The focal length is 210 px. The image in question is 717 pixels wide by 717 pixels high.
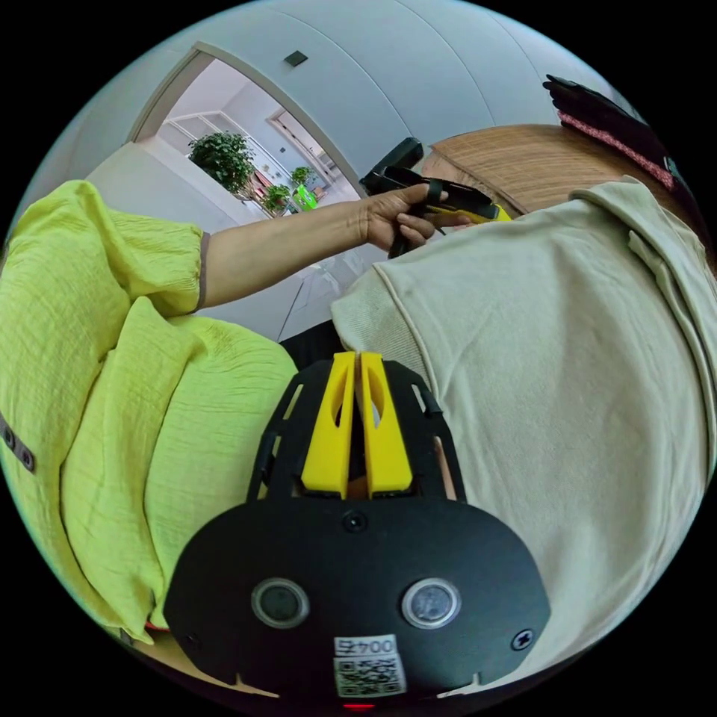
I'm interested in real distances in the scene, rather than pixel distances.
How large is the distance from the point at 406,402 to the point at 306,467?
47 mm

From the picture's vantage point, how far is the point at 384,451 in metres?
0.068

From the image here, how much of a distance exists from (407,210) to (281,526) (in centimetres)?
27.6

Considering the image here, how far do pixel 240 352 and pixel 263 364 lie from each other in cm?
2.7

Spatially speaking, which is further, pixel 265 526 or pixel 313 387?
pixel 313 387

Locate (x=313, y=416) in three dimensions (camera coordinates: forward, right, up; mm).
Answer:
(80, -19, -20)

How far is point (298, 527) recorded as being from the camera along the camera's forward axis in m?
0.043

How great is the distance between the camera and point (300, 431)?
74 mm

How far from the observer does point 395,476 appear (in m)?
0.060

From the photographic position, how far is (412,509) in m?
0.047

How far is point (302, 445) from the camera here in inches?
2.74

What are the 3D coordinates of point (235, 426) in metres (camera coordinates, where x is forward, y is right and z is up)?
(0.122, -0.083, -0.040)

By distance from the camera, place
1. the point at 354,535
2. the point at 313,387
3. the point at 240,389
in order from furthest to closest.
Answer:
the point at 240,389, the point at 313,387, the point at 354,535

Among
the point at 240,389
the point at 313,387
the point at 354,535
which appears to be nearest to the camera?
the point at 354,535

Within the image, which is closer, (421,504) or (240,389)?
(421,504)

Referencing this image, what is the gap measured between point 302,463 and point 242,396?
0.098 meters

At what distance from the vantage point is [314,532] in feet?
0.138

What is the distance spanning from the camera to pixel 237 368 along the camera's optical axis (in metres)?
0.150

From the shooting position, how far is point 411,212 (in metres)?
0.199

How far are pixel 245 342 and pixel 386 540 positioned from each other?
0.173m

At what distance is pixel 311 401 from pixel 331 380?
16 mm

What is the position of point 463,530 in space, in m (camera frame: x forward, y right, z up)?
(0.041, 0.027, -0.043)
